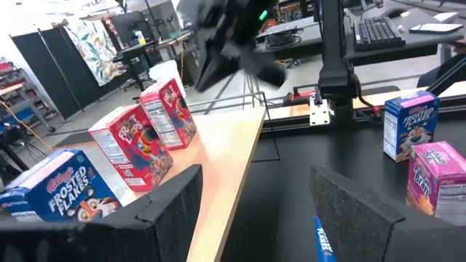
1. How far is the pink Raisin Bran box at (435, 196) from my fingertips?
[1] 11.8 in
[2] 7.8 in
[3] 17.9 in
[4] 5.1 in
1
2. Which do the jaws come closer to, the red box at (124, 133) or the blue cereal box at (411, 110)?
[1] the blue cereal box
[2] the red box
2
